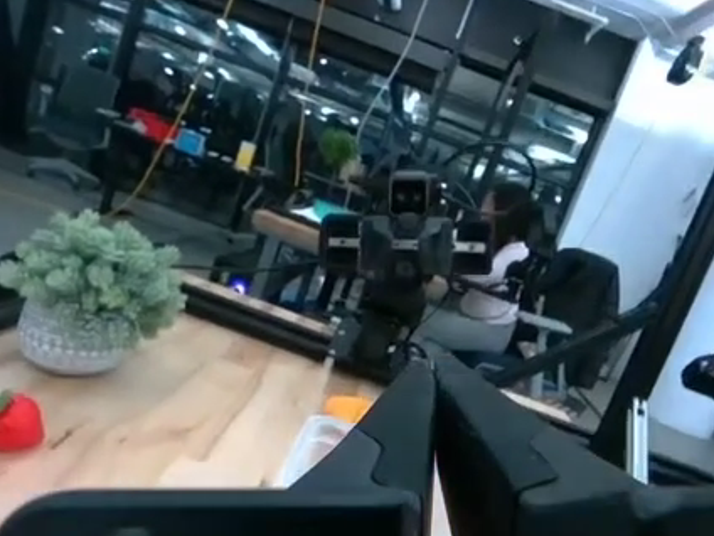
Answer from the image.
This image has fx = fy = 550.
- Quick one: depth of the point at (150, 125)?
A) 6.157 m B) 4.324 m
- B)
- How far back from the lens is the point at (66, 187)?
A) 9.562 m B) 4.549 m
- B)
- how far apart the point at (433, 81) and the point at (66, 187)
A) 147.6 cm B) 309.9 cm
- B)
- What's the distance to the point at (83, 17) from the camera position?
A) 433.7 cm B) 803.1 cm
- A)
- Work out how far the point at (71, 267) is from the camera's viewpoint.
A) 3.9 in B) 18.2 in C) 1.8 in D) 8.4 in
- B)
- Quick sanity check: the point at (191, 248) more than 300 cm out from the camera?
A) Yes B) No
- A)
